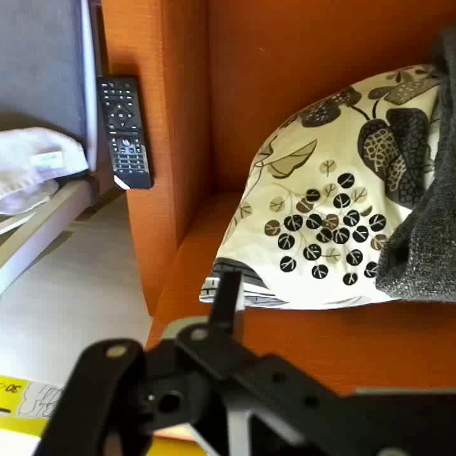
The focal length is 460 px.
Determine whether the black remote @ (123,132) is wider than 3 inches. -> No.
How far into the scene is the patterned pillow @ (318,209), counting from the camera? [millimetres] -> 564
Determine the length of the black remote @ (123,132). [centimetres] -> 15.9
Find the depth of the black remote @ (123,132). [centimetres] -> 64.5
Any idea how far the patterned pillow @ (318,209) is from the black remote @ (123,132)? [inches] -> 11.8
